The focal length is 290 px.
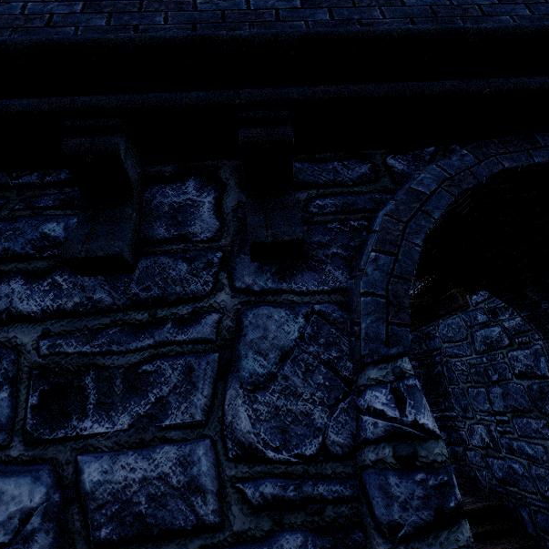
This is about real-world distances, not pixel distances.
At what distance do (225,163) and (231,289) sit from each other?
970mm

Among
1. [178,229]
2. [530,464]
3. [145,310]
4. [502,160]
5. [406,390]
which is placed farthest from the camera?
[530,464]

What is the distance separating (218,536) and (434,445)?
1.01 metres

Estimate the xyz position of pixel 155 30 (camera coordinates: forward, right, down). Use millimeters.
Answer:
(1883, -770, -1583)

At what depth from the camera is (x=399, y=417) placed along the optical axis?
1.32 m

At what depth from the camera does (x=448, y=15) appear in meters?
2.03

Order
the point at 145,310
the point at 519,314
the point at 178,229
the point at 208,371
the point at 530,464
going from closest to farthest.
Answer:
the point at 208,371, the point at 145,310, the point at 178,229, the point at 519,314, the point at 530,464

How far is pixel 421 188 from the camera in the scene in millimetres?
1921

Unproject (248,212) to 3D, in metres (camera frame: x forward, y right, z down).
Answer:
(1.77, -0.16, -0.38)

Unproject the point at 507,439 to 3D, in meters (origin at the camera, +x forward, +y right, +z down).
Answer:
(6.43, 5.20, 3.66)

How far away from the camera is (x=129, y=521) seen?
4.23 ft

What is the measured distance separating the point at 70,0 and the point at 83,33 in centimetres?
41

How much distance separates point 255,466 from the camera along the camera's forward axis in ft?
4.51

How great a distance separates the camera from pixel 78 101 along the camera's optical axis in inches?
67.0

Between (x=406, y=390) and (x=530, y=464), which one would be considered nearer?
(x=406, y=390)

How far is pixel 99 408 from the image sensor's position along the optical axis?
146 cm

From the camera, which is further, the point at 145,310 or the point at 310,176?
the point at 310,176

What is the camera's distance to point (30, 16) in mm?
1912

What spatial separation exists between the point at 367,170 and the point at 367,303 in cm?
104

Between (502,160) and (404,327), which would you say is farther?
(502,160)

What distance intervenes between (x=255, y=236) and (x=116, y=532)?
1.48 meters

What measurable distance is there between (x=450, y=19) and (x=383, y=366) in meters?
2.42

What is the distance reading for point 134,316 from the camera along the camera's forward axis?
1.64 meters
